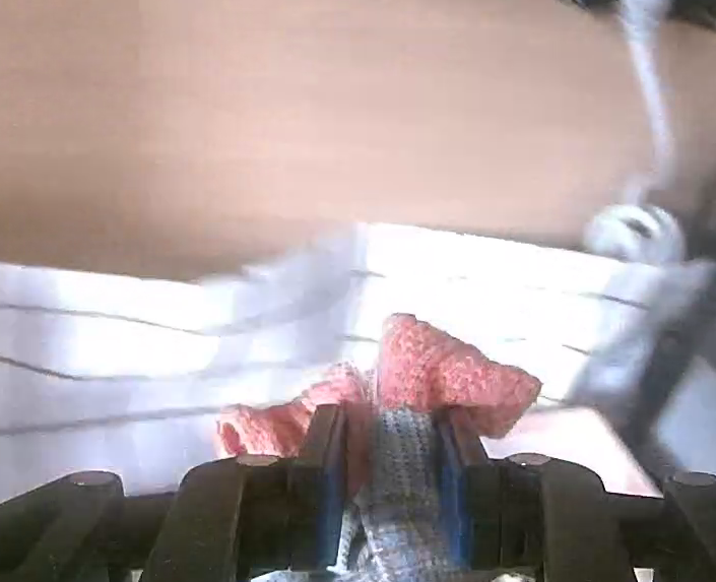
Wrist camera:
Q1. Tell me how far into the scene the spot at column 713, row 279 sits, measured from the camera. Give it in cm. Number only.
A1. 42.3

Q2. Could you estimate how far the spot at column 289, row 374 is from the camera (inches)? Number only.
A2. 15.0

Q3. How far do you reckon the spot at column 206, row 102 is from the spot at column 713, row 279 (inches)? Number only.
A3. 12.2

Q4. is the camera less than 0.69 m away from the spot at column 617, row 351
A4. Yes.

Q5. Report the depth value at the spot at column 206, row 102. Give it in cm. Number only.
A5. 30.0

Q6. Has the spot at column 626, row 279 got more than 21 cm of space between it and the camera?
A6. Yes.

